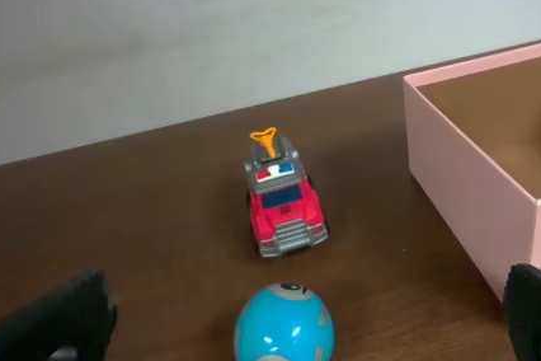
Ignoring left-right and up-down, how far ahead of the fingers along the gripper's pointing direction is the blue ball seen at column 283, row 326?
8.9 cm
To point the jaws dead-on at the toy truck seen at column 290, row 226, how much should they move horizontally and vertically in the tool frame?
left: 1.7 cm; down: 13.1 cm
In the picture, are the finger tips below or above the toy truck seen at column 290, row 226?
below
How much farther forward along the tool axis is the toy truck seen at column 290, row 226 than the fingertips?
19.4 cm
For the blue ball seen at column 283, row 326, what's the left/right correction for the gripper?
left: 1.5 cm
